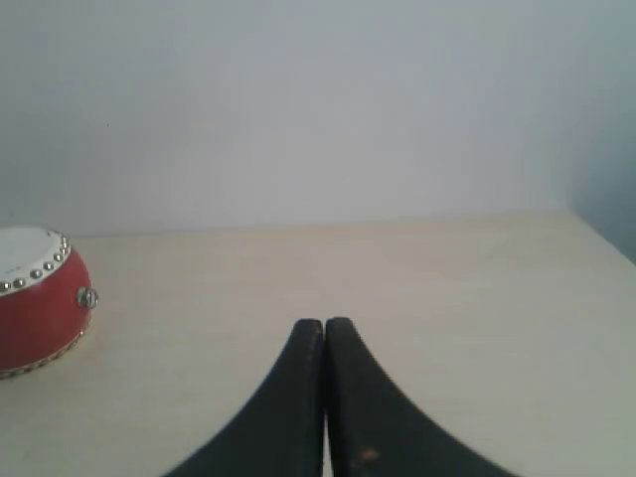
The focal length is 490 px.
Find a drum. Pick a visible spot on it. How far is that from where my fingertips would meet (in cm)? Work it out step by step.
Where the fingertips would meet: at (322, 357), depth ≈ 12.0 cm
Drum: at (40, 303), depth ≈ 44.6 cm
Forward = object depth − fingertip depth = 44.6 − 12.0 = 32.6 cm
Right of the fingertips ≈ -25.0 cm
Down from the fingertips ≈ 4.1 cm
Total distance = √(forward² + right² + down²) = √(32.6² + (-25.0)² + 4.1²) = 41.3 cm
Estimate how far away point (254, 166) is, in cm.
62.0
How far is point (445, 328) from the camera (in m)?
0.492
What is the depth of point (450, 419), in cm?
39.8
